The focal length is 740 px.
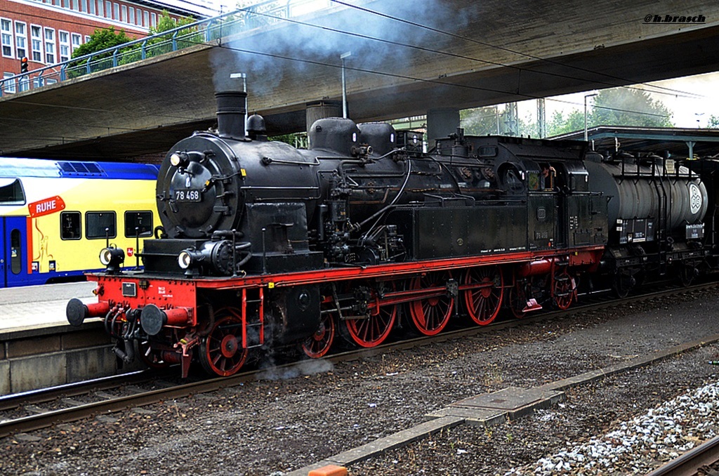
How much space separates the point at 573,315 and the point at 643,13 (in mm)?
6684

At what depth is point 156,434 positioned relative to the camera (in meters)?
7.17

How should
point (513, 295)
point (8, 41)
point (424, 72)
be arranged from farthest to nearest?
point (8, 41) → point (424, 72) → point (513, 295)

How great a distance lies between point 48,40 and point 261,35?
120 feet

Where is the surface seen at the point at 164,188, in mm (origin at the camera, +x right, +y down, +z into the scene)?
(-2750, -699, 10414)

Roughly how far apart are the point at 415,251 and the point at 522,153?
4.00 m

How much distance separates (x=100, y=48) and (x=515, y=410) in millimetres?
44887

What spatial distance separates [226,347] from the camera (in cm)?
923

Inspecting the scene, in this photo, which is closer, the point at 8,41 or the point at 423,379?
the point at 423,379

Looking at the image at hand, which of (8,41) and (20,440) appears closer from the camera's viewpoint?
(20,440)

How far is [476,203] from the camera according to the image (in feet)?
43.3

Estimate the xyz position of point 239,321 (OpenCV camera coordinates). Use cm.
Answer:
(-154, 108, 951)

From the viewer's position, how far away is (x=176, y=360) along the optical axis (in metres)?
9.55

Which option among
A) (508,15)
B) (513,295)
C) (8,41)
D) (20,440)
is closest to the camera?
(20,440)

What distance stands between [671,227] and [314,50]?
10964mm

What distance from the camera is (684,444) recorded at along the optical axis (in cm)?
643

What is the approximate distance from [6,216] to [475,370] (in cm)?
1268

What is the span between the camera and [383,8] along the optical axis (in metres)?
17.6

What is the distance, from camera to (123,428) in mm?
7363

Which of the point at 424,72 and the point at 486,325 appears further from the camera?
the point at 424,72

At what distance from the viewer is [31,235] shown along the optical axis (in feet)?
58.3

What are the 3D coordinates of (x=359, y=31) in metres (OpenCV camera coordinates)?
(0.01, -5.32, 19.05)

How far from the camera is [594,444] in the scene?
249 inches
